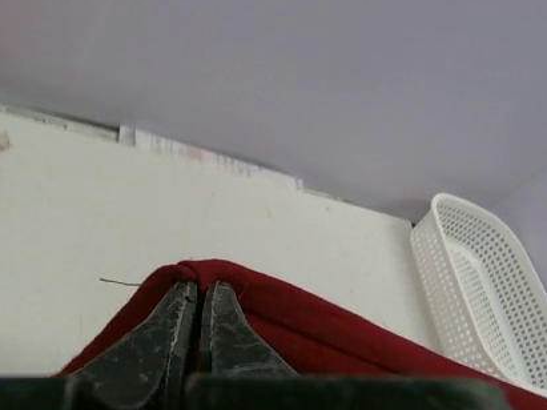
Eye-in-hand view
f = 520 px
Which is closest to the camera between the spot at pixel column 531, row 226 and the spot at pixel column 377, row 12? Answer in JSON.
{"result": "spot at pixel column 377, row 12"}
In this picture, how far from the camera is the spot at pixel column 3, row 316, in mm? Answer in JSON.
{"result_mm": 473}
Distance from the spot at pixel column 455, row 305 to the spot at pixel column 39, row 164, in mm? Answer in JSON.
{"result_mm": 616}
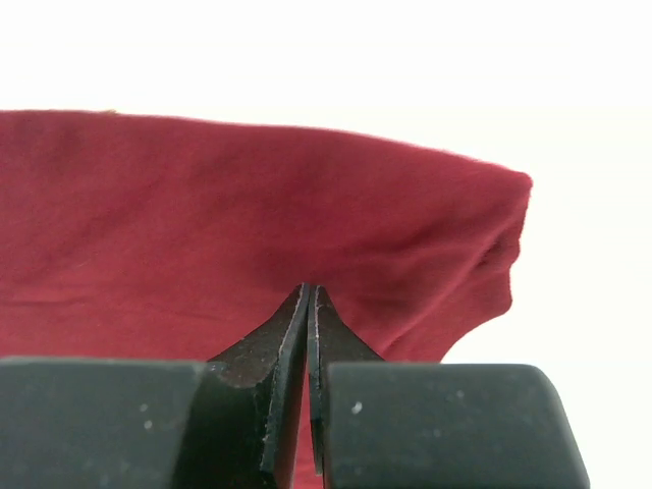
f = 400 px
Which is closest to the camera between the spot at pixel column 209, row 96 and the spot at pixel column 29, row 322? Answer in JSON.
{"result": "spot at pixel column 209, row 96"}
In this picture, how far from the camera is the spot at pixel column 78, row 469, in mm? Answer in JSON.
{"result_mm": 28}
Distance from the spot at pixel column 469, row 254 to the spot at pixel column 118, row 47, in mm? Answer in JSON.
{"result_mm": 130}
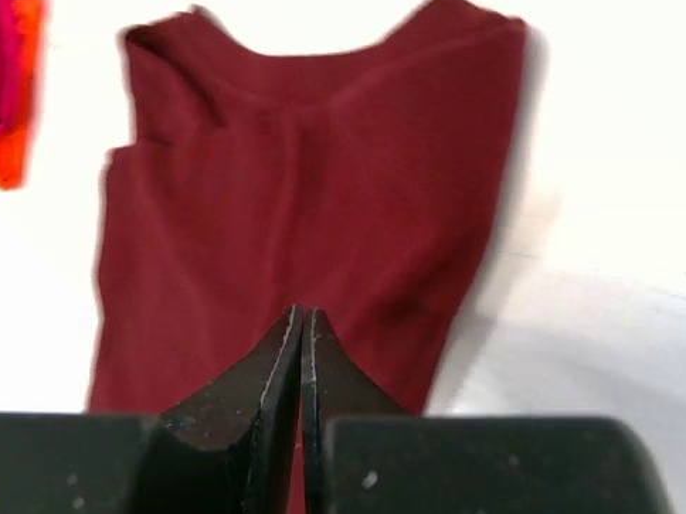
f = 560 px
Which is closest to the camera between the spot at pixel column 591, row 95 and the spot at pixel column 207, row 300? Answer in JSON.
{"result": "spot at pixel column 591, row 95"}
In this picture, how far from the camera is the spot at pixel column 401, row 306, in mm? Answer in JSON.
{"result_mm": 177}
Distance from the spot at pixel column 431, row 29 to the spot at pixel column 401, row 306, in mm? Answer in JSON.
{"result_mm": 89}
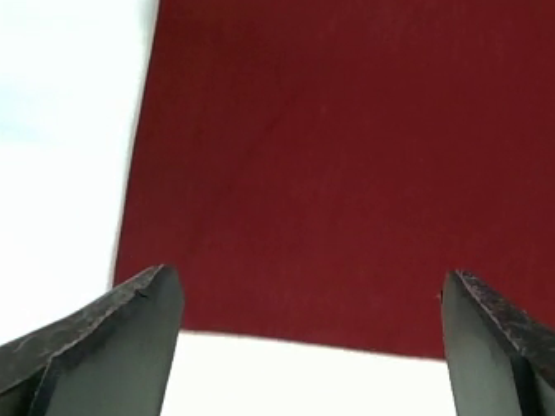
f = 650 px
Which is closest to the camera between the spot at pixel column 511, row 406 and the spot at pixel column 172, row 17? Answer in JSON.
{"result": "spot at pixel column 511, row 406"}
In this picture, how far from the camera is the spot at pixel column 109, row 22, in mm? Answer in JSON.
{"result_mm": 225}
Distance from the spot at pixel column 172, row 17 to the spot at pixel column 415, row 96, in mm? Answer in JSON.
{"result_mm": 94}
